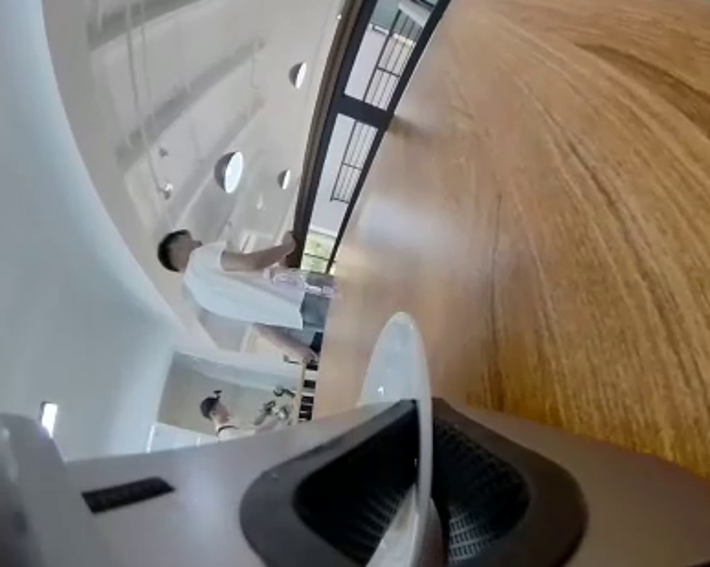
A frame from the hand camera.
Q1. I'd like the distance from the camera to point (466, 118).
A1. 0.19m

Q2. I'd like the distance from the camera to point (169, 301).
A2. 2.49m

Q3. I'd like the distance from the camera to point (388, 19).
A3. 3.77m

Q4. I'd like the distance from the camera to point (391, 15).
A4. 3.71m

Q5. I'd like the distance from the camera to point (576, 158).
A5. 0.08m

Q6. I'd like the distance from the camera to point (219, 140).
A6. 4.20m

